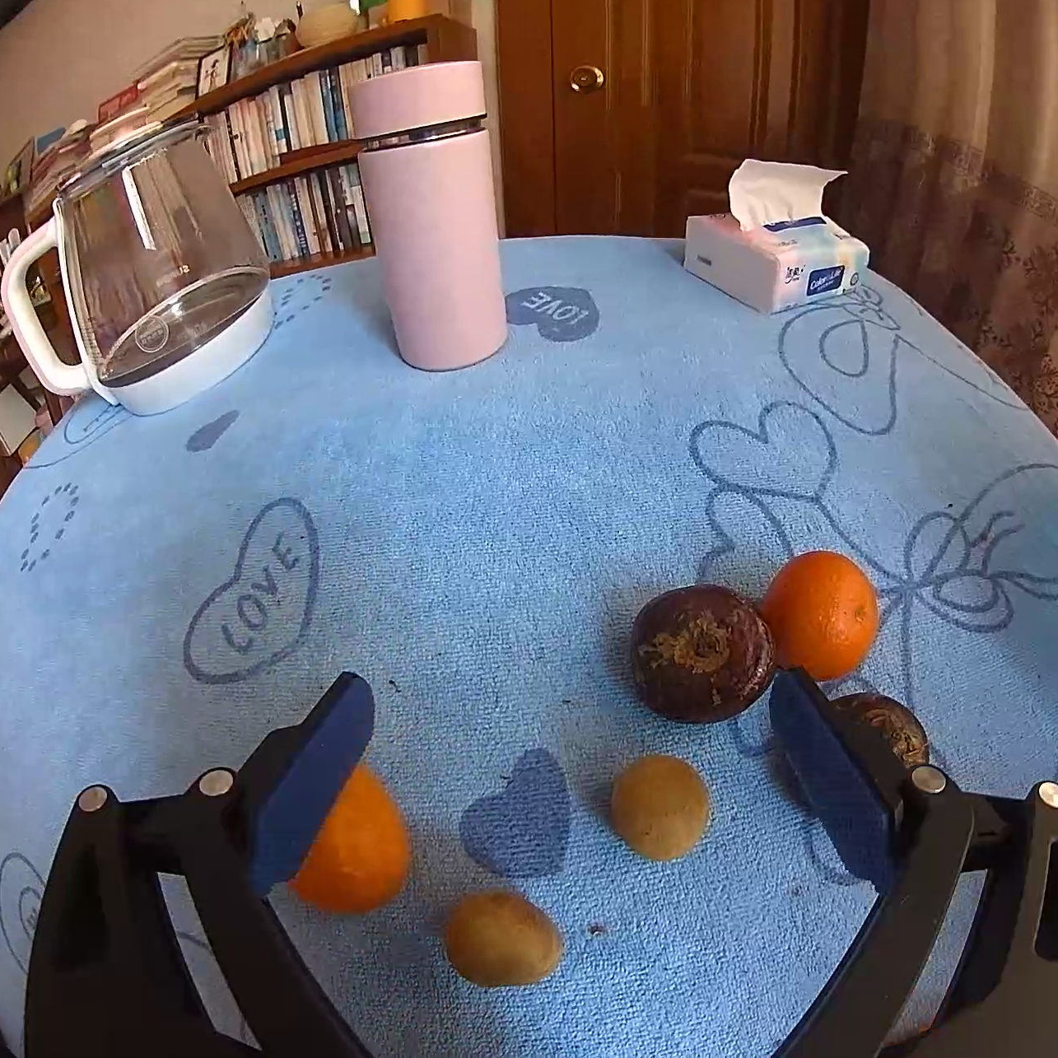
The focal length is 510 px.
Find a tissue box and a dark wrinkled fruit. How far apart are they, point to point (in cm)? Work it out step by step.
Tissue box: pixel (779, 256), depth ≈ 27.1 cm
Dark wrinkled fruit: pixel (701, 651), depth ≈ 13.0 cm
Difference in the image plane ≈ 23.0 cm
Depth difference = 27.1 − 13.0 = 14.1 cm
Straight-line distance = √(difference in the image plane² + depth difference²) = √(23.0² + 14.1²) = 27.0 cm
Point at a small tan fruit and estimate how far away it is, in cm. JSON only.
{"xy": [659, 808], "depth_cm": 10.4}
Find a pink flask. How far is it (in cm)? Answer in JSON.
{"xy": [433, 211], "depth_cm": 19.0}
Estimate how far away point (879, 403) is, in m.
0.24
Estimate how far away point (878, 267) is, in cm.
71.2
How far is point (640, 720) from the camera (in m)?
0.14
